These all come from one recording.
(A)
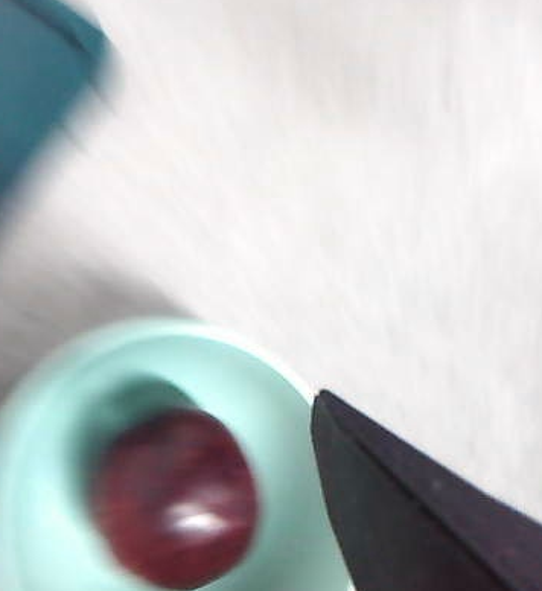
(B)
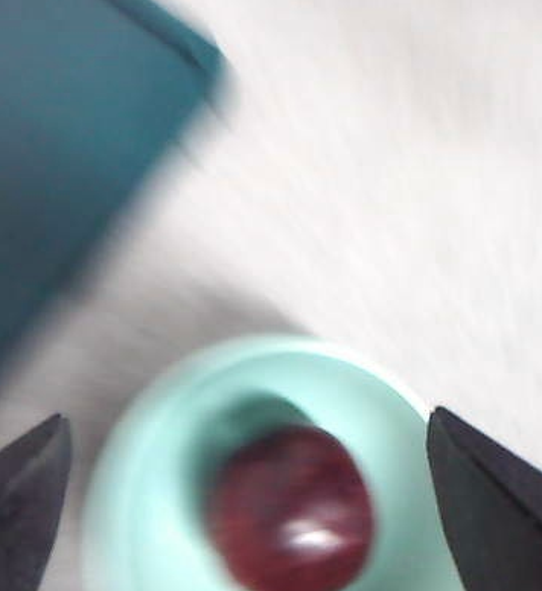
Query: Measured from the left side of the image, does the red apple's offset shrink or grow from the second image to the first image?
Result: shrink
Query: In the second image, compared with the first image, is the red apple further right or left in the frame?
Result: right
